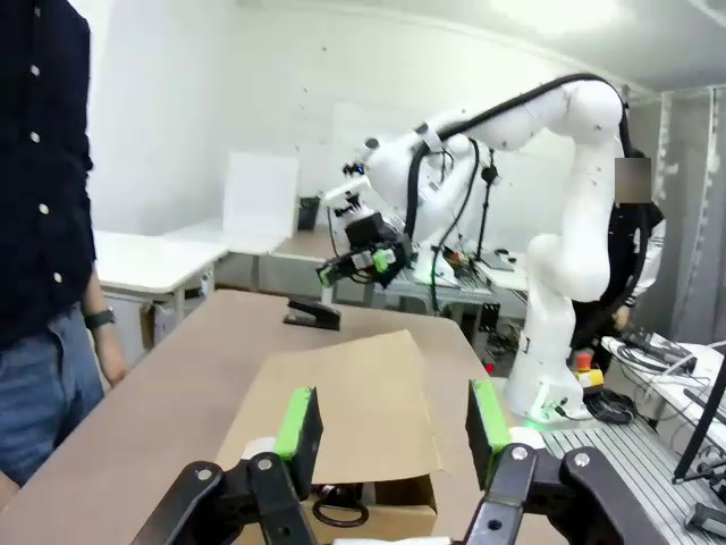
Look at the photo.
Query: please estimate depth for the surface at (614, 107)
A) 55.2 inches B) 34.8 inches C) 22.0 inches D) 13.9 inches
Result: C
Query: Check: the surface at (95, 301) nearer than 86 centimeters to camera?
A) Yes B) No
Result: A
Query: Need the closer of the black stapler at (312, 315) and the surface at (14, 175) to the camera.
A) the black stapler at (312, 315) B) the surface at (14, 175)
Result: B
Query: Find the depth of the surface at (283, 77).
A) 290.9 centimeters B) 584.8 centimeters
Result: A
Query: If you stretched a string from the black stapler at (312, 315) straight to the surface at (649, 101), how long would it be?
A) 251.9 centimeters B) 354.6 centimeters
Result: B
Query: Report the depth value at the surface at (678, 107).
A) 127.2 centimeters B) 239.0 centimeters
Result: B
